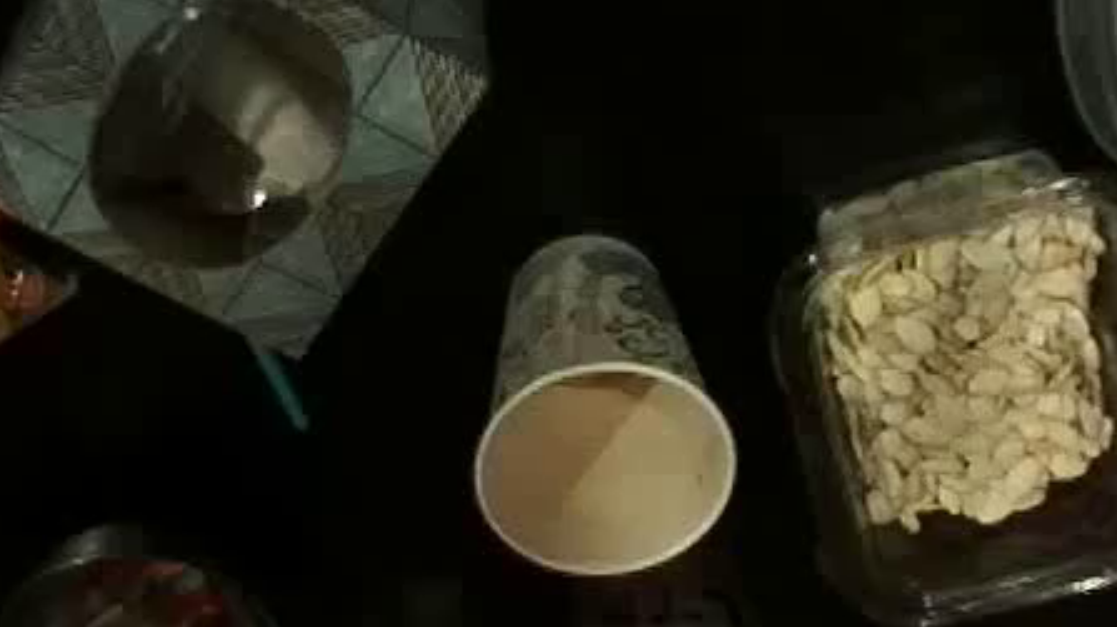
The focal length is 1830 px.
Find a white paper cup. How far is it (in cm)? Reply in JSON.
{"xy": [610, 445], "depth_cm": 63.9}
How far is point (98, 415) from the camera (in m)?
0.720
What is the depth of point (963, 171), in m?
0.685
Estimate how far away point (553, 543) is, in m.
0.643
